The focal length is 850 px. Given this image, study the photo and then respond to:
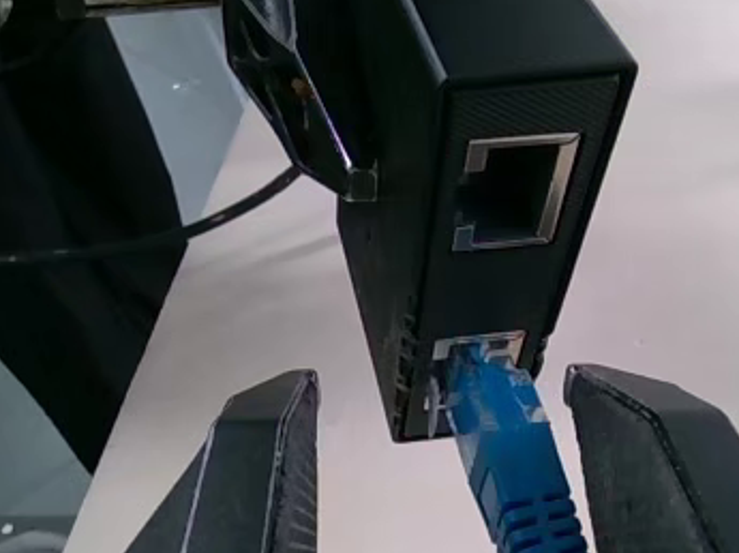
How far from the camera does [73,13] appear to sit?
14.5 centimetres

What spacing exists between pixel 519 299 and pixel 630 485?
0.109 feet

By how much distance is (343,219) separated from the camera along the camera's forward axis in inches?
4.95

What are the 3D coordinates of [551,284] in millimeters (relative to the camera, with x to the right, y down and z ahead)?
(22, 1, 104)

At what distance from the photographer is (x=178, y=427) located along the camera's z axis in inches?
10.47

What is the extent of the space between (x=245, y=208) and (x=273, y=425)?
262 mm

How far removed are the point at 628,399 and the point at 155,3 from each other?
0.346ft

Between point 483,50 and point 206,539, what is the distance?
0.054m

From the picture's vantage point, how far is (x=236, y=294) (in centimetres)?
30.6

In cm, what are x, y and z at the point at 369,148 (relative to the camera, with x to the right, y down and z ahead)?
(0.0, -1.6, 10.9)

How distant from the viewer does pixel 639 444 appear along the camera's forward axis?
0.076 meters

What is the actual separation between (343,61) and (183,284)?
0.222 metres

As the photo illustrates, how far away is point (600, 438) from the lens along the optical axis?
0.086 m

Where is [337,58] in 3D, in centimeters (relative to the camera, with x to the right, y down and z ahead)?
(-0.4, -2.7, 10.8)

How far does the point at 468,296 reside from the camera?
104 millimetres

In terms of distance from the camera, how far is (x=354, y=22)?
0.354ft

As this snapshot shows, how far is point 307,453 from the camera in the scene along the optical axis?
8.2cm

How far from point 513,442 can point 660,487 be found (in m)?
0.032
